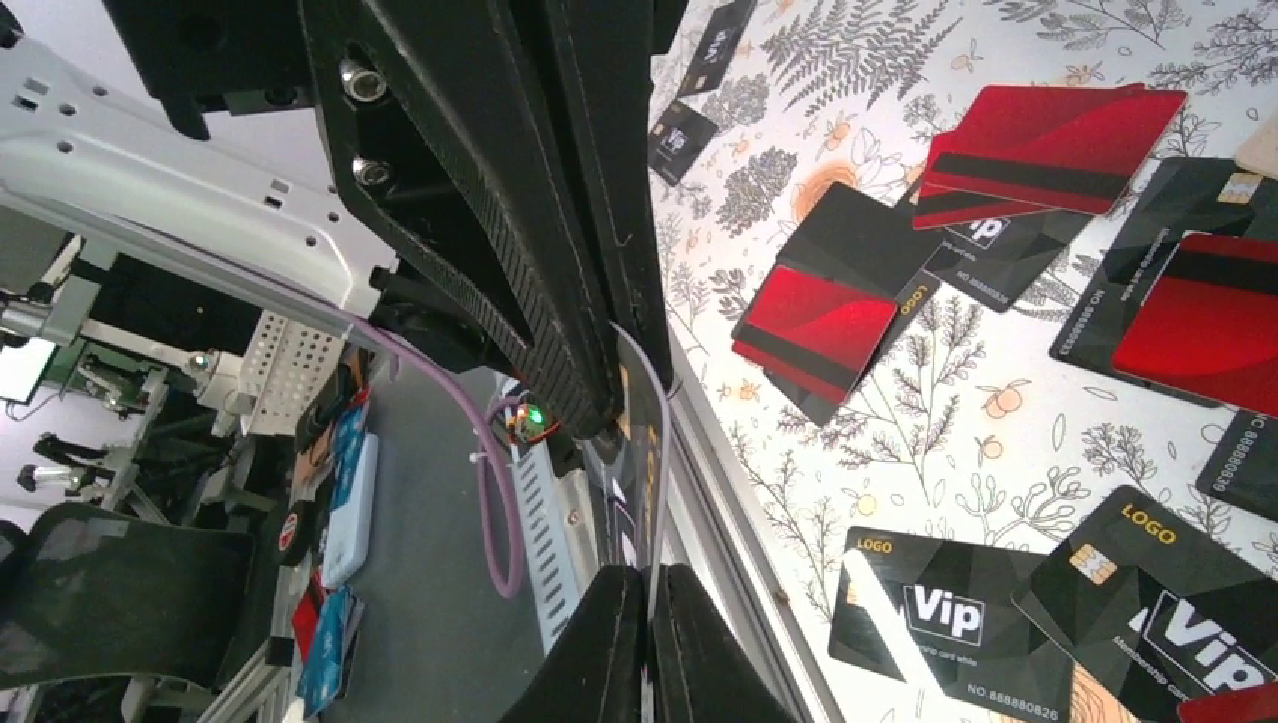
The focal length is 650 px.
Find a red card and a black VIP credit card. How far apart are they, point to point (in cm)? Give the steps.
Red card: pixel (1200, 342), depth ≈ 20.8 cm
Black VIP credit card: pixel (1147, 601), depth ≈ 19.4 cm
Difference across the image ≈ 8.4 cm
Depth difference = 20.8 - 19.4 = 1.4 cm
Distance = √(difference across the image² + depth difference²) = √(8.4² + 1.4²) = 8.5 cm
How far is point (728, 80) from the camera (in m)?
0.476
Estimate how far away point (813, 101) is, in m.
0.397
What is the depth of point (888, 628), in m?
0.247
